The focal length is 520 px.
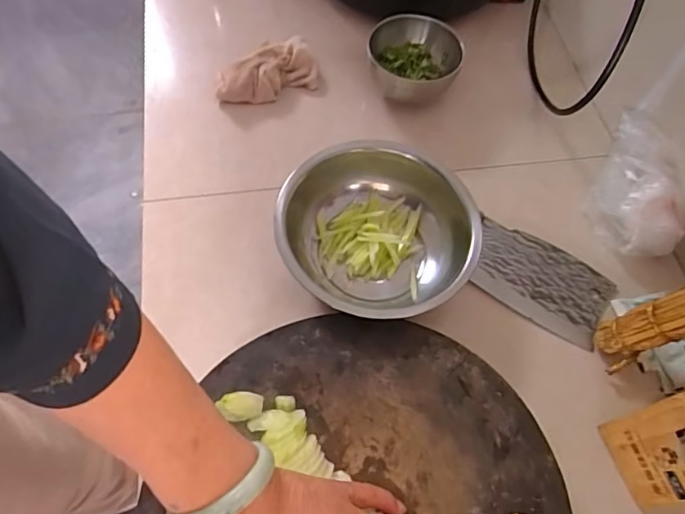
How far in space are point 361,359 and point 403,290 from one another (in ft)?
0.358

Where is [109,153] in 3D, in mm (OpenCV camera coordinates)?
(-609, -271, 1369)

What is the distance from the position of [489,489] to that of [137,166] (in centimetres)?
123.3

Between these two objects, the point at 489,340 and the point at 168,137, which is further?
the point at 168,137

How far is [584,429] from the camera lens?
0.499m

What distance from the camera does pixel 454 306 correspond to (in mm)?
539

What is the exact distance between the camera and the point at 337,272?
55.8cm

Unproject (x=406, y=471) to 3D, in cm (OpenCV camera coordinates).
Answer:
(5.2, 17.4, 42.6)

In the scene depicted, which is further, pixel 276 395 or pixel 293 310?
pixel 293 310

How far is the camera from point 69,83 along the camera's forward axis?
5.091 feet

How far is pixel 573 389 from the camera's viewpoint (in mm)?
511

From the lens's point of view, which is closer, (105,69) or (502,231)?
(502,231)

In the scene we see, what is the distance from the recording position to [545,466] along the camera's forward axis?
16.93 inches

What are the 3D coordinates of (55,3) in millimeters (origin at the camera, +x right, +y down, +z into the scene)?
(-925, -817, 1688)

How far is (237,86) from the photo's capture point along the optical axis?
63.9cm

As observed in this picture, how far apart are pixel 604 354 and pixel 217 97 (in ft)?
1.722

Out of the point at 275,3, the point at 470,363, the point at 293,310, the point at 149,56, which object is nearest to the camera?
the point at 470,363

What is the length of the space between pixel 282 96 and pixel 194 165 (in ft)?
0.485

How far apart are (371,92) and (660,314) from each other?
0.418 m

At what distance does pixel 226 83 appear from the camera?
0.638 metres

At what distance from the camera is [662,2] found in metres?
0.559

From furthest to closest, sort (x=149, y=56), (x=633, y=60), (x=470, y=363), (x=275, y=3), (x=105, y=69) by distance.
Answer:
(x=105, y=69) > (x=275, y=3) > (x=149, y=56) > (x=633, y=60) > (x=470, y=363)

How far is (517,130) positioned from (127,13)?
155.4 centimetres
